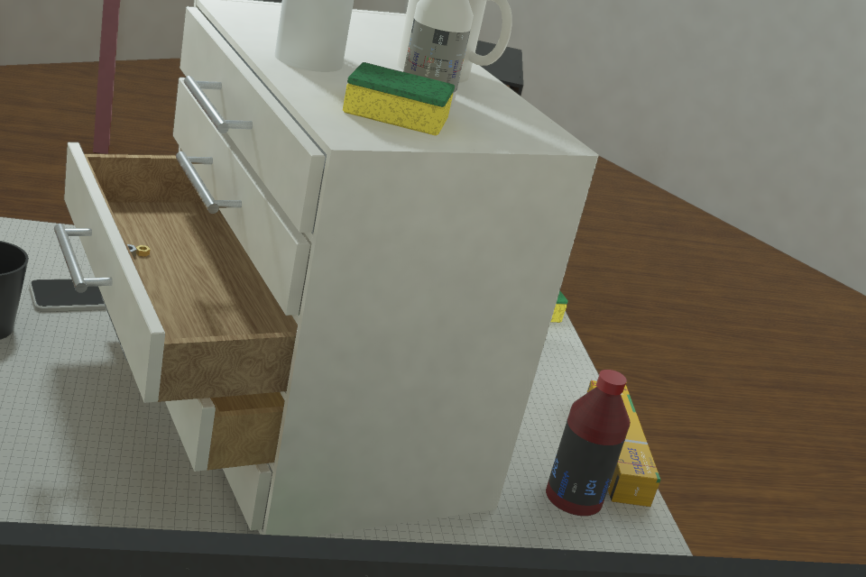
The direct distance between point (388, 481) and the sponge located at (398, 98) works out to 0.392 m.
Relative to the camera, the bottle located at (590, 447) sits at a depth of 1.209 m.
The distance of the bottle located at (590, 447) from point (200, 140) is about 0.534 m.
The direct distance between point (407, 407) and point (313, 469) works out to 0.108 m.
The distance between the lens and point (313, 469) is 1.085 m.
